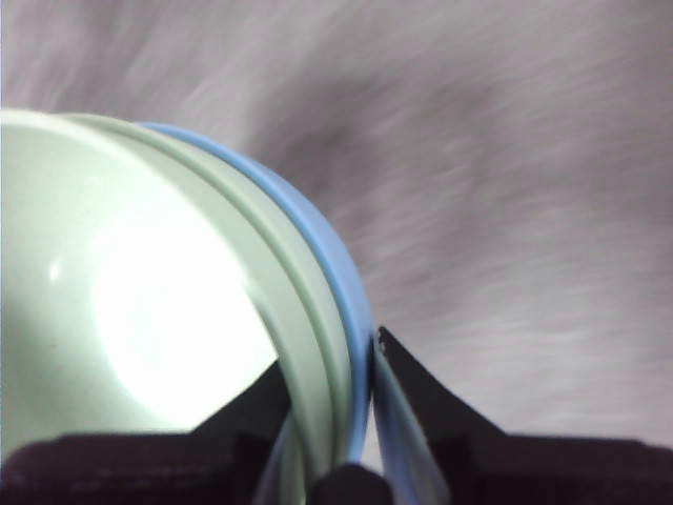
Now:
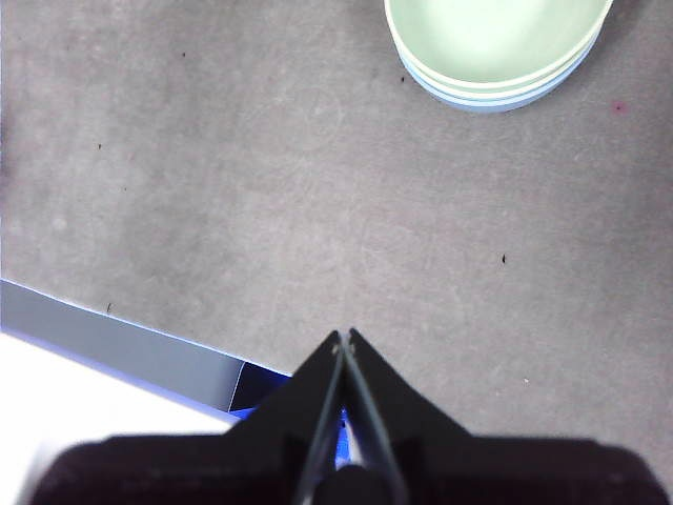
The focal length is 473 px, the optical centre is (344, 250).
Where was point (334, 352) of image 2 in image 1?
on the gripper
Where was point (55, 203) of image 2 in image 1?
out of view
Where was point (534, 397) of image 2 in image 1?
out of view
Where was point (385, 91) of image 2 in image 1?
[376, 300]
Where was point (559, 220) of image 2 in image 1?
out of view
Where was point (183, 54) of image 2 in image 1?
hidden
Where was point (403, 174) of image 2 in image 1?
hidden
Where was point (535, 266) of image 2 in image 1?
out of view
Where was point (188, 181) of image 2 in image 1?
hidden
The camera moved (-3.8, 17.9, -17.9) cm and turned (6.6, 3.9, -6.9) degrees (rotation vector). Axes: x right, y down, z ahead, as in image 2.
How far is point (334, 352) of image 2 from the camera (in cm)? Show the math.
In image 1: it moves with the camera, so can't triangulate
Estimated depth: about 11.3 cm
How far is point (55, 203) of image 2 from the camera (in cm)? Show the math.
In image 1: out of view, so can't triangulate
Estimated depth: about 47.2 cm
